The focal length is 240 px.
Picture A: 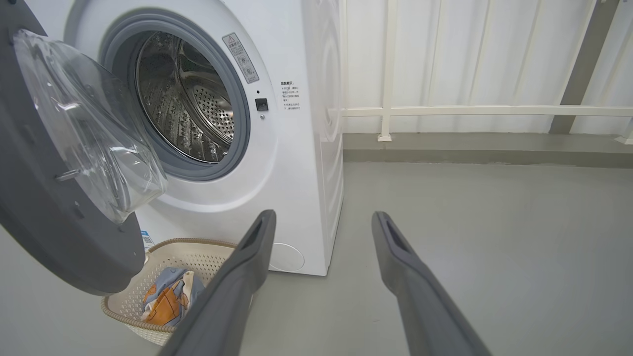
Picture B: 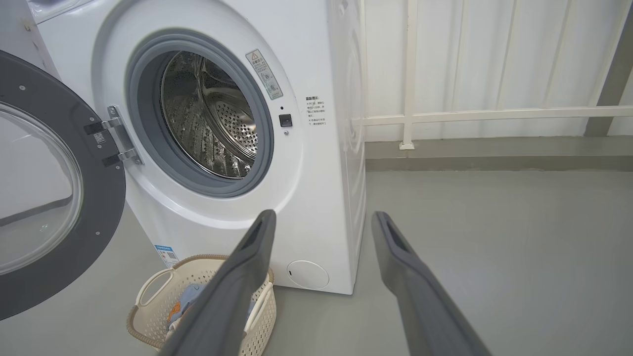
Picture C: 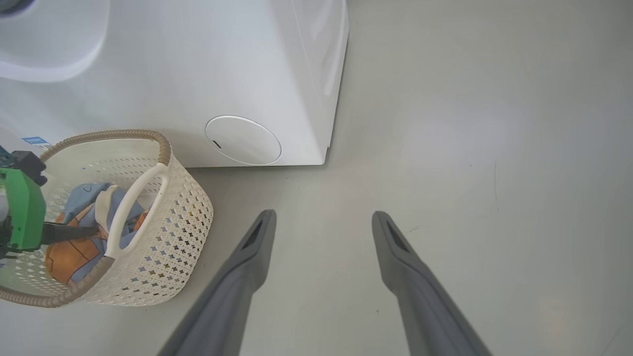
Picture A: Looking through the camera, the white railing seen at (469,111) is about 115.4 centimeters away.
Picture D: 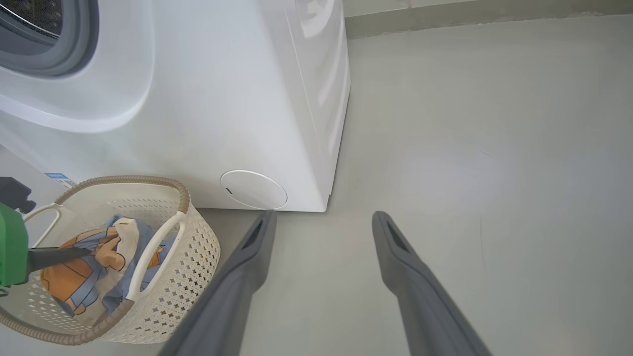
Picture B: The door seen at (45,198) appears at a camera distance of 42.3 centimeters.
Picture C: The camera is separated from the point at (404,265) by 7.7 centimeters.
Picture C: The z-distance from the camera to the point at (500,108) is 38.2 centimeters.
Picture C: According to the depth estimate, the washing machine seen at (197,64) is 24.4 centimeters from the camera.
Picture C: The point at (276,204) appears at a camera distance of 38.0 centimeters.
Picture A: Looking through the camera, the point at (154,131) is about 58.8 centimeters away.
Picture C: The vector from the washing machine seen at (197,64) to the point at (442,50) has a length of 47.9 centimeters.
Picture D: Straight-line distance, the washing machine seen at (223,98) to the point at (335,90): 25.5 centimeters.
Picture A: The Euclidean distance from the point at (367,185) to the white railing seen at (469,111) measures 62.1 centimeters.
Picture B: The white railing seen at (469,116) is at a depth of 112.2 centimeters.
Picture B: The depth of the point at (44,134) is 41.0 centimeters.
